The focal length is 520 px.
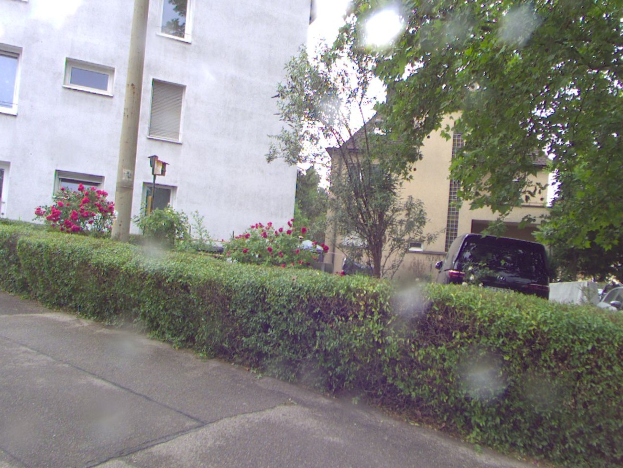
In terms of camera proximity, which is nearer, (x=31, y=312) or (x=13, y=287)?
(x=31, y=312)

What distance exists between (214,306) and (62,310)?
3.42m

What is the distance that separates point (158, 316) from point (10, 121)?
926cm

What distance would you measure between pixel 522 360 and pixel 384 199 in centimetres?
341

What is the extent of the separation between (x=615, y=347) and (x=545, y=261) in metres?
6.27

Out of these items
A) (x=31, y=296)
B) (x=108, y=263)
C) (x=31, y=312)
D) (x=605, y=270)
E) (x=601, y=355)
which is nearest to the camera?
(x=601, y=355)

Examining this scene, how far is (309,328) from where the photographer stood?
481cm

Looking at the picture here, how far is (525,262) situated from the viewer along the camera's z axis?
37.1ft

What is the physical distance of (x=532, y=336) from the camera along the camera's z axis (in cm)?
362

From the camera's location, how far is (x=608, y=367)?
336 cm

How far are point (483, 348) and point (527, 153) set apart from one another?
460 cm

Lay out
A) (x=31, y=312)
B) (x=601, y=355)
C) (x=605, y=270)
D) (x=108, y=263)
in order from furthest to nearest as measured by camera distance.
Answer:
(x=605, y=270)
(x=31, y=312)
(x=108, y=263)
(x=601, y=355)

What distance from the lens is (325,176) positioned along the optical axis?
7351mm

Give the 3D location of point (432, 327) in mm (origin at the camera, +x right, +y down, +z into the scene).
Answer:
(963, 711, 4086)

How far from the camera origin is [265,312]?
205 inches

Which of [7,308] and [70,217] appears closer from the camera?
[7,308]

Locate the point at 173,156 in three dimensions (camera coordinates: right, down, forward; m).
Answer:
(-3.78, -2.02, 14.23)

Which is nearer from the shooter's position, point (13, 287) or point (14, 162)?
point (13, 287)

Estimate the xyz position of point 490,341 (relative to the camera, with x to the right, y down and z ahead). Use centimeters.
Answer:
(130, 75, 375)

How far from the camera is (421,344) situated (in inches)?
165

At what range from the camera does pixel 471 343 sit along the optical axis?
3834 mm

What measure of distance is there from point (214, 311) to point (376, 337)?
6.39ft

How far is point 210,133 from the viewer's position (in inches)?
576
